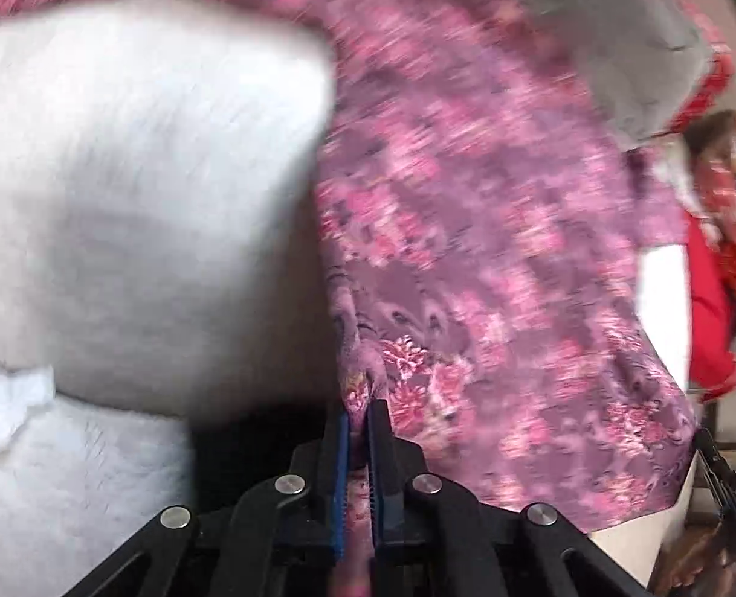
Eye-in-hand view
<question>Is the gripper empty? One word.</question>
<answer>No</answer>
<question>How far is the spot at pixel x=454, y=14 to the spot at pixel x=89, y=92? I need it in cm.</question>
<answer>30.8</answer>
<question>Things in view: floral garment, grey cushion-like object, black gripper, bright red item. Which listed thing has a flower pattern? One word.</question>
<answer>Garment</answer>
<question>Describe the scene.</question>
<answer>A black gripper with blue-edged jaws is pinching a purple garment with pink flowers, which is spread across the view. A pale grey, cushion-like object is on the left, and something bright red is at the right edge. Much of the image is blurred by motion, and part of another black gripper seems to hold the garment on the right.</answer>
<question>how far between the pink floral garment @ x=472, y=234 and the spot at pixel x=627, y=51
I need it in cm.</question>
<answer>39.0</answer>
